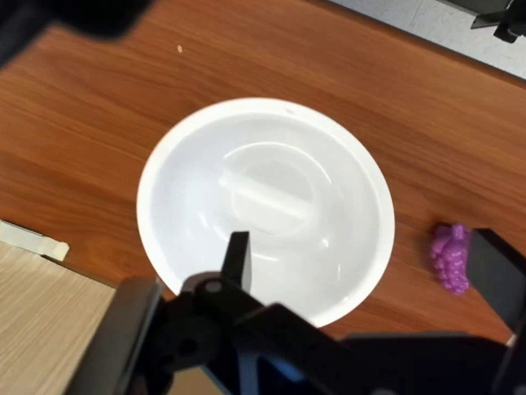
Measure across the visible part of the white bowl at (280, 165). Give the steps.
Actual size ≈ 21.7 cm
Edge pixels: (140, 176), (395, 235)
Apparent size = √((395 − 140)² + (235 − 176)²) = 262 px
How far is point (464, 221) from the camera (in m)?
0.385
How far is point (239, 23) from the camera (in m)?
0.351
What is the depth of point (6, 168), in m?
0.438
